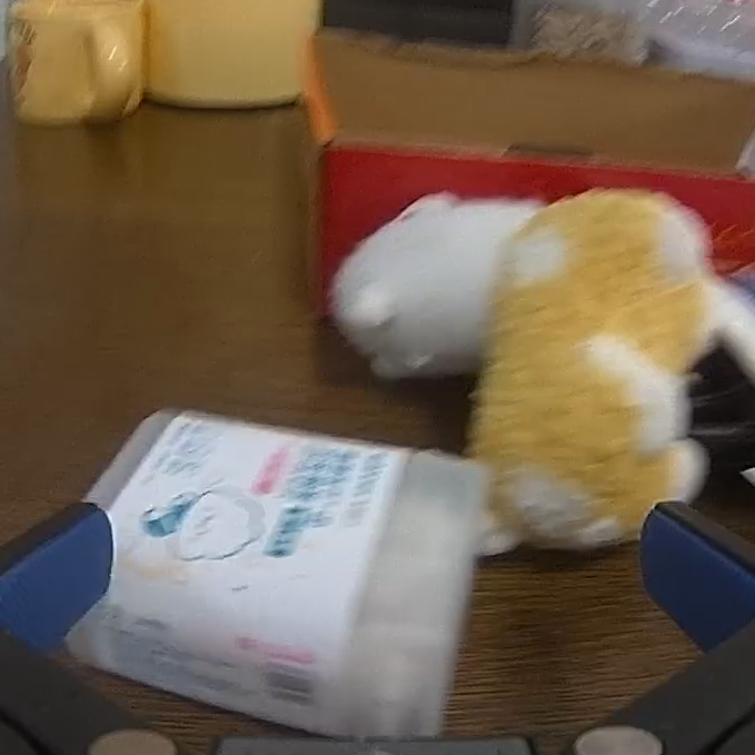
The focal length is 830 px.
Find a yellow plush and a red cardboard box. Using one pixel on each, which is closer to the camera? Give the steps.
Yellow plush: at (603, 291), depth ≈ 21.1 cm
Red cardboard box: at (411, 121), depth ≈ 52.3 cm
Depths: 21.1 < 52.3
Closer to the camera: yellow plush
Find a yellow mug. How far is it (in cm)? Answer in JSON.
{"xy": [71, 46], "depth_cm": 49.7}
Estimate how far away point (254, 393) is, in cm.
27.9
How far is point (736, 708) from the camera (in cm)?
6.3
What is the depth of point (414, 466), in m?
0.182
